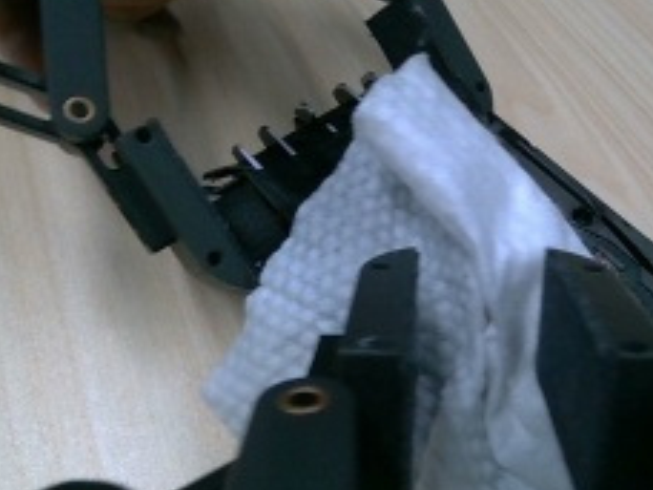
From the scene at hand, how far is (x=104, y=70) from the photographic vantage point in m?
0.123

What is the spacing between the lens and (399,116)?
99 mm

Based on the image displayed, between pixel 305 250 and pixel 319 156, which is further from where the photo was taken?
pixel 319 156

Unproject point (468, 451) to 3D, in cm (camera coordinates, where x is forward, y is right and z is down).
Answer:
(8.3, 1.9, 2.8)

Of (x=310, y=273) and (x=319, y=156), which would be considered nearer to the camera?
(x=310, y=273)

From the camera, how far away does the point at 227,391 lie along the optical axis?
0.105 meters

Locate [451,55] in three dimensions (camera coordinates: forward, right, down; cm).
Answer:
(15.3, 3.1, -4.7)

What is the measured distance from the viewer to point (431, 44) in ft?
0.502

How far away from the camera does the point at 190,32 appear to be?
219mm

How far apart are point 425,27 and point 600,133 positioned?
77mm

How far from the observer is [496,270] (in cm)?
9.0

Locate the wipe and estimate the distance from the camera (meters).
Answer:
(442, 224), 0.095 meters

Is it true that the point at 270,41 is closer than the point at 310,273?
No

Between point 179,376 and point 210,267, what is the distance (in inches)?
1.23

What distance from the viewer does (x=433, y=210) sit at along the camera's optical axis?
0.095 meters

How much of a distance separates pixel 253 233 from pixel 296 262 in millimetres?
35

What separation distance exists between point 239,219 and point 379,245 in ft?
0.153

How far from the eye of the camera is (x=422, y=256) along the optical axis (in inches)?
3.82
